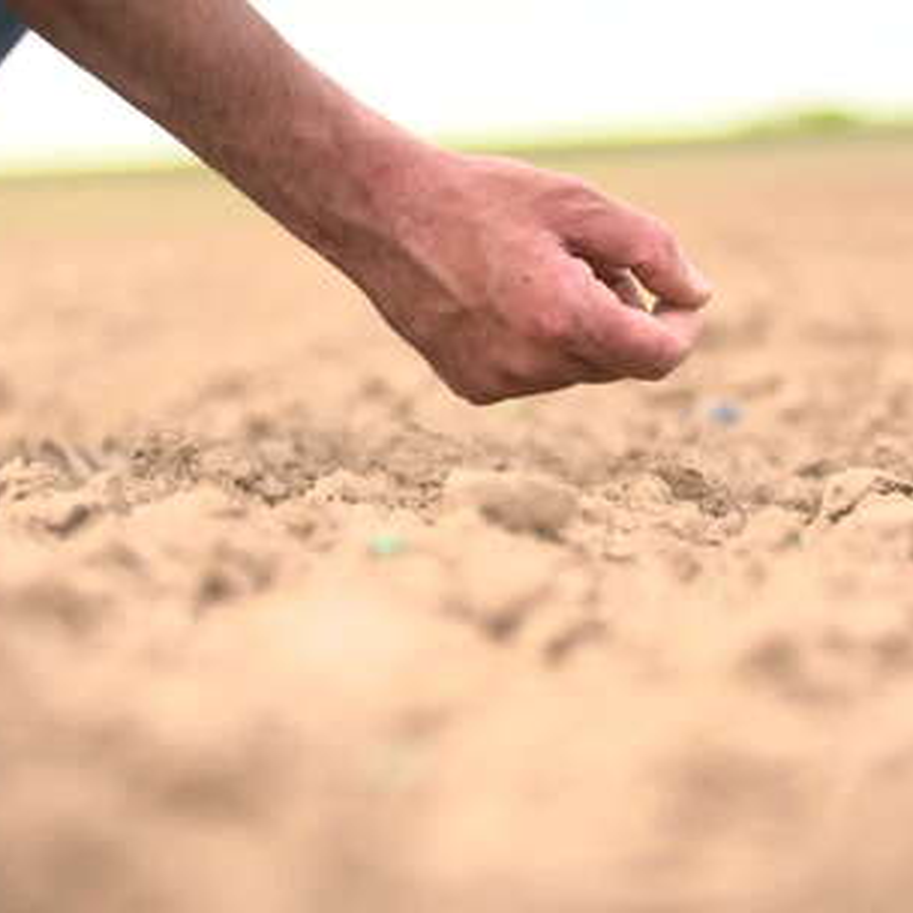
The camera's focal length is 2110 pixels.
Prompt: How far are the pebble at column 857, row 491 and the small rock at column 515, row 500 from each other? Round it.
Response: 0.16 m.

Prompt: How long is it, the small rock at column 515, row 500? Round it.
Response: 0.04 m.

Prompt: From the image, estimate how long the pebble at column 857, row 491 really is. Round it.
Response: 0.03 m.

